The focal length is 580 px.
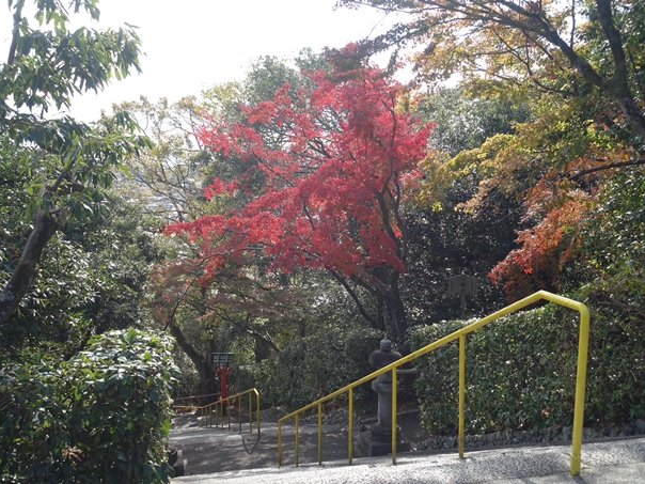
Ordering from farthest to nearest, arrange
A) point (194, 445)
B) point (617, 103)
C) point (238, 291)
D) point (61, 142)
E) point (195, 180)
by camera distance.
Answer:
1. point (195, 180)
2. point (238, 291)
3. point (194, 445)
4. point (617, 103)
5. point (61, 142)

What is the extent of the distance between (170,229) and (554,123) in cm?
848

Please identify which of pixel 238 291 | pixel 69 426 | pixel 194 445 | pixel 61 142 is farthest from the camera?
pixel 238 291

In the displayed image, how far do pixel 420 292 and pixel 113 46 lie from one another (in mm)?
9737

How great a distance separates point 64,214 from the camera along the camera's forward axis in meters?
4.76

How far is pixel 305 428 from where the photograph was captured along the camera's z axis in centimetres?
1114

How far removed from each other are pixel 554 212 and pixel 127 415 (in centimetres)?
660

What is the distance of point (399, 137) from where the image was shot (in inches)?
409

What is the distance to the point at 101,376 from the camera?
3491mm

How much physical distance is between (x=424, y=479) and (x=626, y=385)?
2345 millimetres

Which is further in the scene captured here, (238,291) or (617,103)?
(238,291)

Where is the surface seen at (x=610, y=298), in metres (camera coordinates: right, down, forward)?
(2.42, 0.48, 4.95)

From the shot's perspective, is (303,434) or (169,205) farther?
(169,205)

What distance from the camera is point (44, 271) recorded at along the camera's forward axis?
6.20 m

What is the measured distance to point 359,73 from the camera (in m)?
8.79

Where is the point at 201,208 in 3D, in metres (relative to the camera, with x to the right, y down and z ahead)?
(-4.35, -1.19, 20.74)

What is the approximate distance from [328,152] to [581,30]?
16.8 feet

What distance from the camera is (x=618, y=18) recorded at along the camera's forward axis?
25.3ft

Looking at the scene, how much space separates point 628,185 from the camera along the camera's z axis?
6392 millimetres

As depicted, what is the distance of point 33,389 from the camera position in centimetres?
339

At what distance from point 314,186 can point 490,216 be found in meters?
4.23

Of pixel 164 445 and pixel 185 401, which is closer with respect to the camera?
pixel 164 445

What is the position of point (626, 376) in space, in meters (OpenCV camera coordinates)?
(2.56, 1.13, 4.95)
